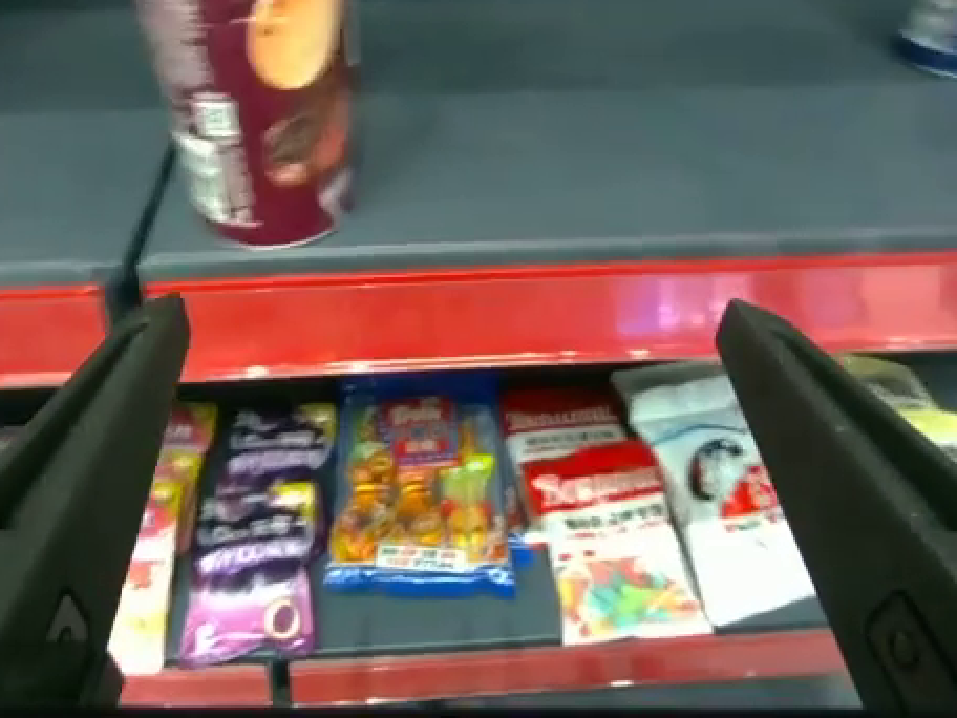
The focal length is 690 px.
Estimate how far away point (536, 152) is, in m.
0.324
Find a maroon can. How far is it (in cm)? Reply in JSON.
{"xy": [242, 17], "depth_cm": 21.1}
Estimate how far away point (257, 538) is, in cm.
62.5
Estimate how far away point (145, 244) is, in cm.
28.0
